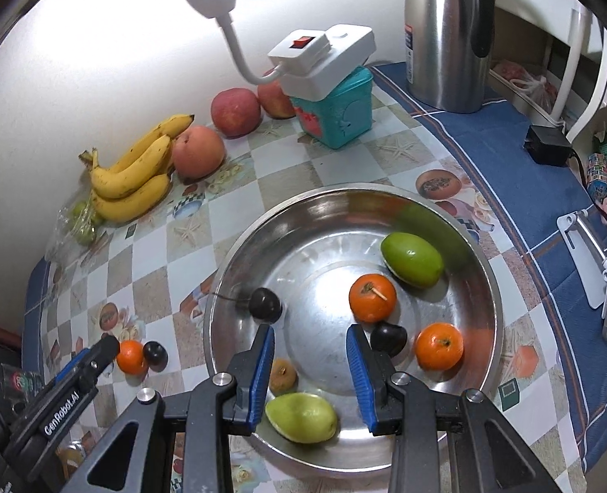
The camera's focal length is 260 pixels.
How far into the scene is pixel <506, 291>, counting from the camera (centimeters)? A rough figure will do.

About 17 cm.

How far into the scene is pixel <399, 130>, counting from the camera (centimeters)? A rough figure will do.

About 28 cm.

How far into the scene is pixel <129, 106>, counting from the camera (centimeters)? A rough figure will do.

About 31 cm.

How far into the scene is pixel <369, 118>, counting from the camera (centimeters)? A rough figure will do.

About 28 cm.

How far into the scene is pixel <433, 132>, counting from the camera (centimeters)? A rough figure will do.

About 27 cm.

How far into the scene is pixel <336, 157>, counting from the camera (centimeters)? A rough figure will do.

About 29 cm.

